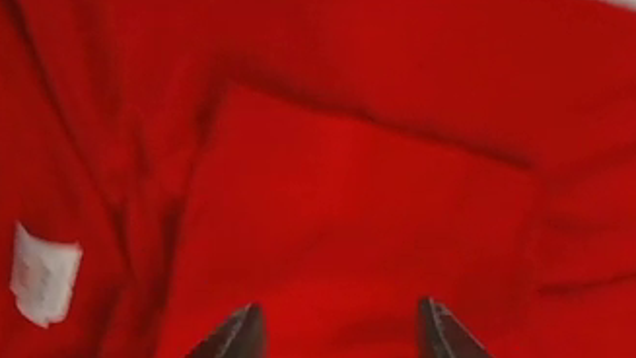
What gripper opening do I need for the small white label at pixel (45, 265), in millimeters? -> 20
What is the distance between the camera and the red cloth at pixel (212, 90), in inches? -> 10.0
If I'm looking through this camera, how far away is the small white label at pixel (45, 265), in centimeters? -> 24.1
